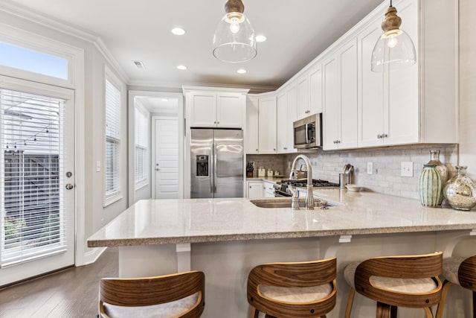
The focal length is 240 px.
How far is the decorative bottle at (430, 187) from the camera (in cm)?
167.0
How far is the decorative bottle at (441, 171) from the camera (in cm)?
171.5
